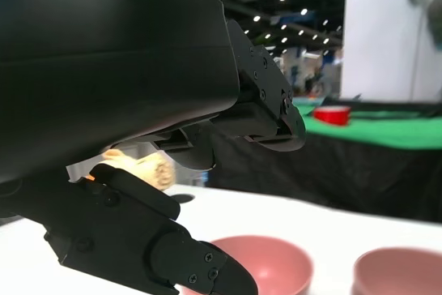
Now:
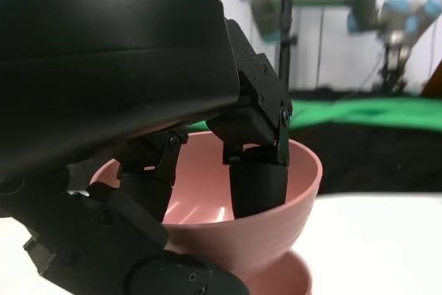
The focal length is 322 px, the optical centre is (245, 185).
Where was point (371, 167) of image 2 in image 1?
out of view
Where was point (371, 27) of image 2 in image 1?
out of view
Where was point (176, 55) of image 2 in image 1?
on the gripper
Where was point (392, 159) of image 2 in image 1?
out of view
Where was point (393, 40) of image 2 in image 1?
out of view
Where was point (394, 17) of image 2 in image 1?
out of view
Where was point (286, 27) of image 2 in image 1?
out of view
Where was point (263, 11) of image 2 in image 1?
out of view
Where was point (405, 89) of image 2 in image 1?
out of view
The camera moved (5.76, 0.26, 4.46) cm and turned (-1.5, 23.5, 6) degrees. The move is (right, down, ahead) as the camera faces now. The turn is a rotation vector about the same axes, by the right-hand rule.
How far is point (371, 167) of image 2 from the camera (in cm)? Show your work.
In image 1: out of view, so can't triangulate
Estimated depth ≈ 73.5 cm
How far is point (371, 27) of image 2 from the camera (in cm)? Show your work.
In image 1: out of view, so can't triangulate
Estimated depth ≈ 106.9 cm
